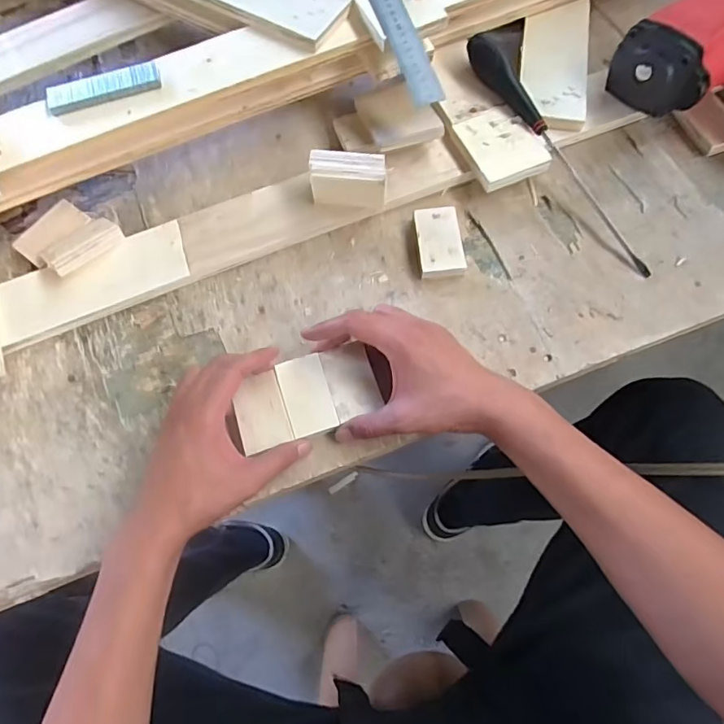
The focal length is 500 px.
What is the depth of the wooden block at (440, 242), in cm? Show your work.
Opposite edges: (434, 207), (445, 276)
Real size ≈ 7.4 cm
Size in the image = √((445 - 434)² + (276 - 207)²) = 70 px
Depth = focal length · real size / size in the image = 500 · 7.4 / 70 = 52.9 cm
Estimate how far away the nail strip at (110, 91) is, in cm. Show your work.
Opposite edges: (45, 103), (159, 71)
Real size ≈ 12.3 cm
Size in the image = √((159 - 45)² + (103 - 71)²) = 118 px
Depth = focal length · real size / size in the image = 500 · 12.3 / 118 = 52.1 cm
